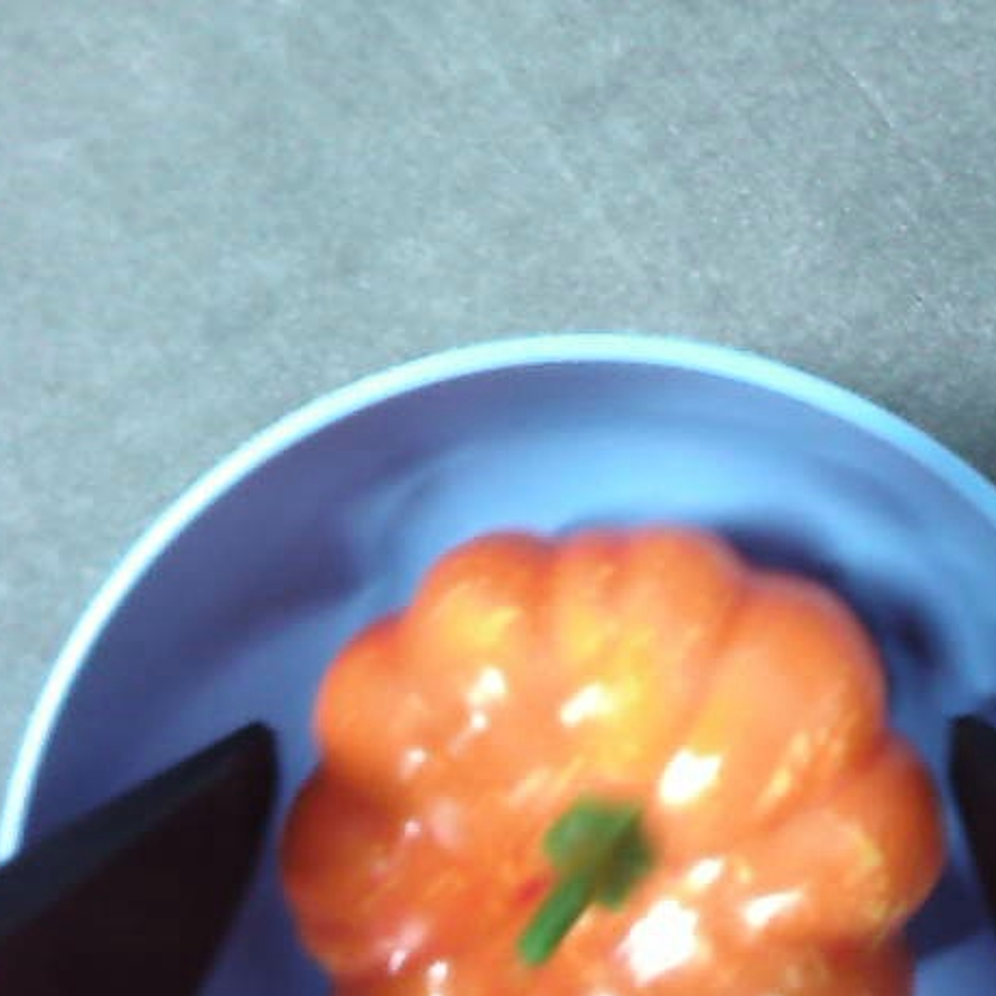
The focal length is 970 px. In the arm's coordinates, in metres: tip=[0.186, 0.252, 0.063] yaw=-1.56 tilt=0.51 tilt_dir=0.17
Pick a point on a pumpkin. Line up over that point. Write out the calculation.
Pumpkin: at (609, 793)
Where the gripper would land: (620, 750)
Gap right in the picture ≈ 0.000 m
Gap up in the picture ≈ -0.003 m
Picture right, in the arm's axes = (cos(yaw), sin(yaw)) = (cos(-1.56), sin(-1.56)) = (0.011, -1.000)
Picture up, in the arm's axes = (-sin(yaw), cos(yaw)) = (1.000, 0.011)
Move = gap right * picture right + gap up * picture up = 0.000 * (0.011, -1.000) + (-0.003) * (1.000, 0.011) = (-0.003, 0.000) m
New position = tip + move = (0.186, 0.252) + (-0.003, 0.000) = (0.183, 0.252) m
Distance to move = sqrt((-0.003)^2 + 0.000^2) = 0.003 m
Lined up before the move (within 0.02 m)? 0.003 < 0.02, so yes
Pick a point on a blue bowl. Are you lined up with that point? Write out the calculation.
Blue bowl: at (182, 585)
Where the gripper would land: (620, 750)
Gap right in the picture ≈ -0.053 m
Gap up in the picture ≈ 0.020 m
Picture right, in the arm's axes = (cos(yaw), sin(yaw)) = (cos(-1.56), sin(-1.56)) = (0.011, -1.000)
Picture up, in the arm's axes = (-sin(yaw), cos(yaw)) = (1.000, 0.011)
Move = gap right * picture right + gap up * picture up = -0.053 * (0.011, -1.000) + 0.020 * (1.000, 0.011) = (0.019, 0.053) m
New position = tip + move = (0.186, 0.252) + (0.019, 0.053) = (0.205, 0.305) m
Distance to move = sqrt(0.019^2 + 0.053^2) = 0.056 m
Lined up (within 0.02 m)? 0.056 >= 0.02, so no
